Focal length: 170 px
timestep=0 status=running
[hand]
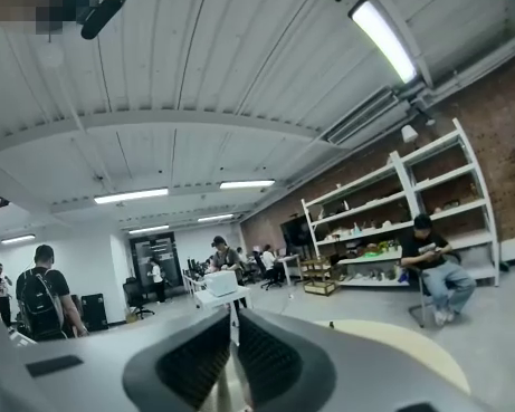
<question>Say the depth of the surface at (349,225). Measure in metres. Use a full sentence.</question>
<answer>Relative to the camera, the surface at (349,225) sits at a depth of 3.25 m.</answer>
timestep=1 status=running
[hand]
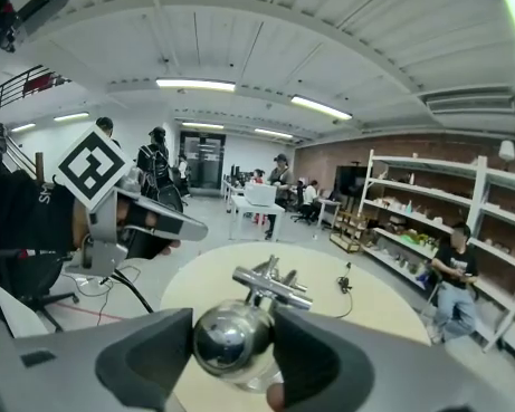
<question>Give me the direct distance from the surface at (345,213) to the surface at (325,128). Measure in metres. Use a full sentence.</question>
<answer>The Euclidean distance from the surface at (345,213) to the surface at (325,128) measures 2.80 m.</answer>
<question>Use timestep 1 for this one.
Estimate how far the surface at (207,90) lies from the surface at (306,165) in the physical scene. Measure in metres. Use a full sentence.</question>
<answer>A straight line from the surface at (306,165) to the surface at (207,90) would be 4.10 m long.</answer>
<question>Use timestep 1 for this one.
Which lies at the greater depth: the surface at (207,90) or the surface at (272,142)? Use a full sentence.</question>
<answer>In terms of distance to the camera, between the surface at (207,90) and the surface at (272,142) the larger belongs to the surface at (272,142).</answer>
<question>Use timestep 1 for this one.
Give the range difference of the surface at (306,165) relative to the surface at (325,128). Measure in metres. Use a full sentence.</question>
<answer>Relative to the camera, the surface at (306,165) is deeper than the surface at (325,128) by 1.24 m.</answer>
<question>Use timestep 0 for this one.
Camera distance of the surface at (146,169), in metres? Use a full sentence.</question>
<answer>The surface at (146,169) sits 2.39 m from the camera.</answer>
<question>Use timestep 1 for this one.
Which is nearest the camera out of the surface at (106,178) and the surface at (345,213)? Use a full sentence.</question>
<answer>Depth-wise, of the surface at (106,178) and the surface at (345,213), the nearer is the surface at (106,178).</answer>
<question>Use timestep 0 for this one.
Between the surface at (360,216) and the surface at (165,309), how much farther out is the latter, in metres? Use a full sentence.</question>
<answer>The surface at (165,309) sits deeper in the scene than the surface at (360,216), by 0.61 m.</answer>
